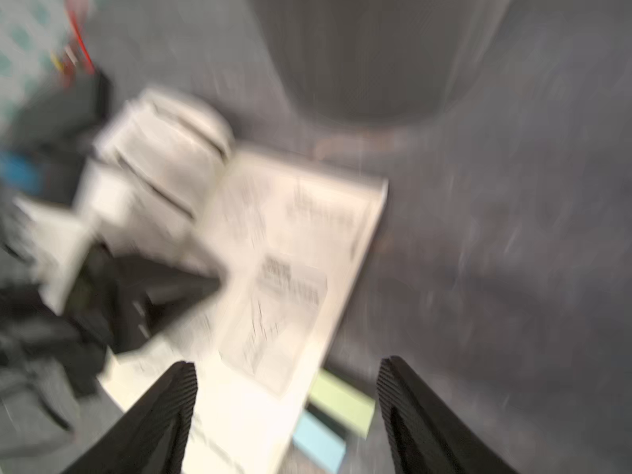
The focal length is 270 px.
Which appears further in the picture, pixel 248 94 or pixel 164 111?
pixel 248 94

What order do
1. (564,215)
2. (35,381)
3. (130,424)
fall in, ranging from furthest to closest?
(35,381) > (564,215) > (130,424)

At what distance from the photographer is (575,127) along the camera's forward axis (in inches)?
9.53

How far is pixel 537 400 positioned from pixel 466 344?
0.05 meters

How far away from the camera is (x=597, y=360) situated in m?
0.19

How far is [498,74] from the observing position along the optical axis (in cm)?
26.9

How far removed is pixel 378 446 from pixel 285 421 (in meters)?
0.07

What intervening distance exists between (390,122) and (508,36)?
137mm

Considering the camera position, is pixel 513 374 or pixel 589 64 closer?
pixel 513 374

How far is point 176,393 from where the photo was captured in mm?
81

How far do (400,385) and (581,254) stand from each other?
20.7cm

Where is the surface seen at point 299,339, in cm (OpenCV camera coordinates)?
(-1.5, 7.6, 21.5)

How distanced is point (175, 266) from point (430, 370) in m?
0.20

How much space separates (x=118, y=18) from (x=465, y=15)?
55.5 cm

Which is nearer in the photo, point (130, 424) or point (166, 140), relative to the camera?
point (130, 424)

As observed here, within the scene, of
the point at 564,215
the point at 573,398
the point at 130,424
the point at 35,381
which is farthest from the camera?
the point at 35,381

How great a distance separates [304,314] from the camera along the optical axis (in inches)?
8.65

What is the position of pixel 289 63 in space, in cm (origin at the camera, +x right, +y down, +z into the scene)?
(-2.5, -14.6, 23.7)

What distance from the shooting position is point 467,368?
203mm

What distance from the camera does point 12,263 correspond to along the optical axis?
302 millimetres

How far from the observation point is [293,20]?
0.19 m

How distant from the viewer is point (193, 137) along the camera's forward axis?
26.4 cm

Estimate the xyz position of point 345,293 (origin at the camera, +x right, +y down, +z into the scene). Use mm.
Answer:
(22, 43, 222)
